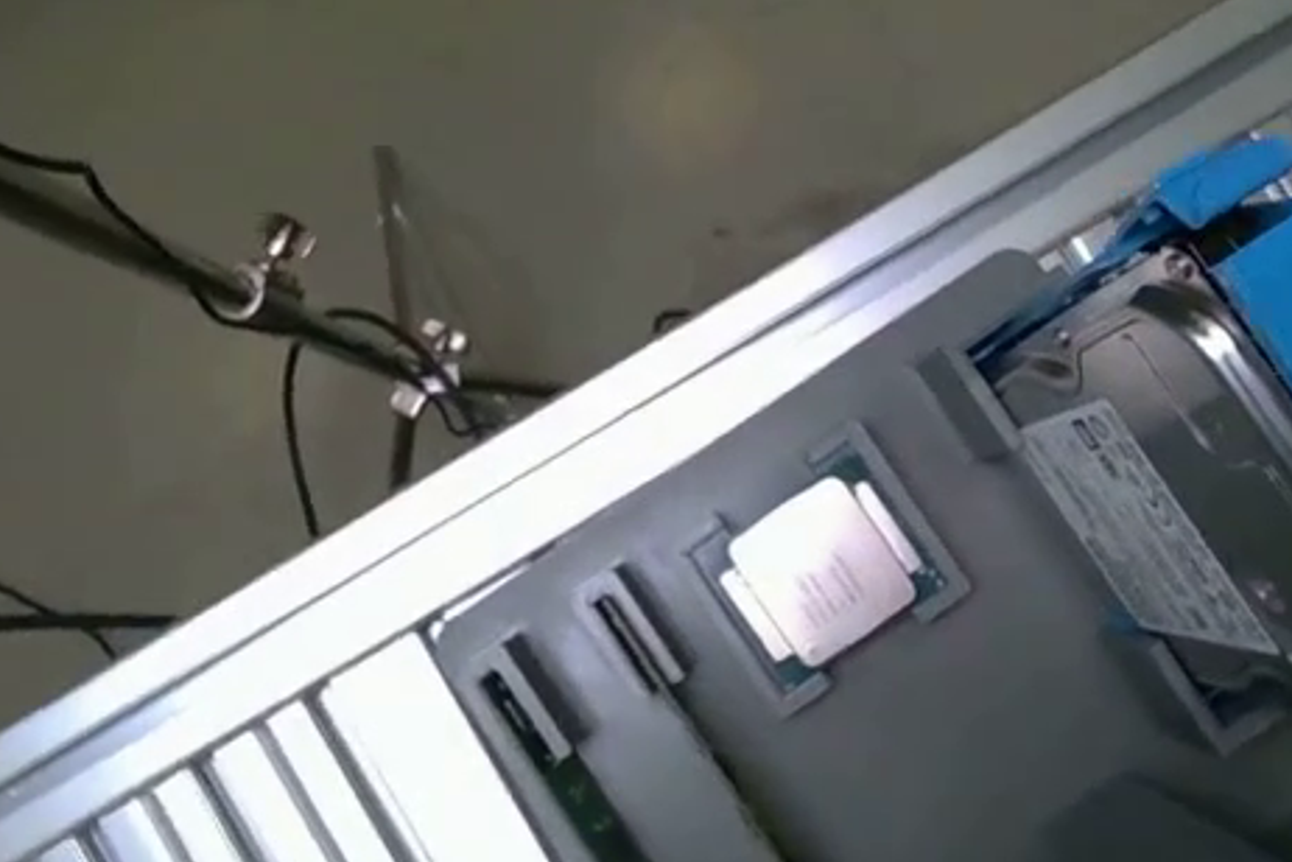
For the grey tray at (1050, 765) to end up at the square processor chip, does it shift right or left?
Left

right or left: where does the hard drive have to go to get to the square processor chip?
Left

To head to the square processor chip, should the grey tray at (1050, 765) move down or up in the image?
Up

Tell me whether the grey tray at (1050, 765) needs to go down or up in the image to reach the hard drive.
Up

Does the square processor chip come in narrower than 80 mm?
Yes

